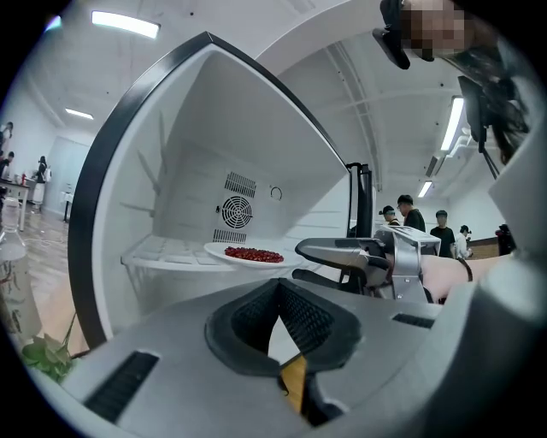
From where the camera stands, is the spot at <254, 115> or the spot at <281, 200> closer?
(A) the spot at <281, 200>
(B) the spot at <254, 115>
B
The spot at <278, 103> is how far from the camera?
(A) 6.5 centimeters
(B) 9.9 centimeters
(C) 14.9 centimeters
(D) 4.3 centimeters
C
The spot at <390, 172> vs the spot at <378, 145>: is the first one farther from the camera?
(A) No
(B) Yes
B
